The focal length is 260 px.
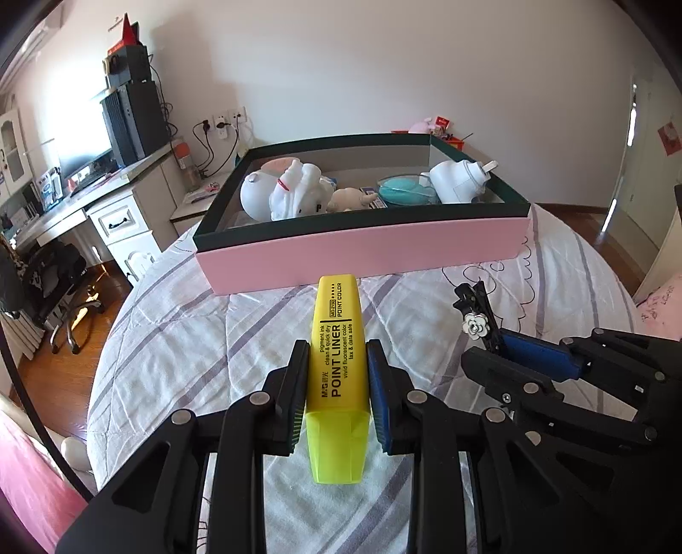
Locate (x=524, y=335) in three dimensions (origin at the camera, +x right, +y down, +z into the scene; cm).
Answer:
(10.4, 3.0, 11.5)

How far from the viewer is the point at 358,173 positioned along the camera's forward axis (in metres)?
0.36

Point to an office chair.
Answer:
(56, 272)

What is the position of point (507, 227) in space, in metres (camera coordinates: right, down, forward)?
(0.149, -0.045, 0.187)

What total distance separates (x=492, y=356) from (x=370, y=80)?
1382 mm

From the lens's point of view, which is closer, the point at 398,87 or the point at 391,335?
the point at 391,335

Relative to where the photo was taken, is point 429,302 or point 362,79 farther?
point 362,79

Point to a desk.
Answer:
[98,200]

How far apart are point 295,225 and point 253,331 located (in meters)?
0.08

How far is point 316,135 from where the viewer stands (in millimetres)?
1200

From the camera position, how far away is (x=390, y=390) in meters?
0.08

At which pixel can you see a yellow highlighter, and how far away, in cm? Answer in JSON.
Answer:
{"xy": [338, 362], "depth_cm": 10.5}

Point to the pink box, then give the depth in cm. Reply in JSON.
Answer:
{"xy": [362, 252], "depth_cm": 19.3}

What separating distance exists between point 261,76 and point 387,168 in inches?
42.75

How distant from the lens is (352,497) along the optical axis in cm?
9.5

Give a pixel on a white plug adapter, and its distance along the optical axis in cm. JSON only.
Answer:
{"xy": [458, 181], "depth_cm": 21.4}

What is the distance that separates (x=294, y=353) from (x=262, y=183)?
0.13 metres

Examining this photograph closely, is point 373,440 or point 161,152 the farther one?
point 161,152

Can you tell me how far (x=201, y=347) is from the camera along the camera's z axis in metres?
0.17

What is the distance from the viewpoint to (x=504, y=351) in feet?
0.40

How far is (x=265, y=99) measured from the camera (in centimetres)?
103.1

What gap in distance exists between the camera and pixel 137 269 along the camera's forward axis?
37.64 inches
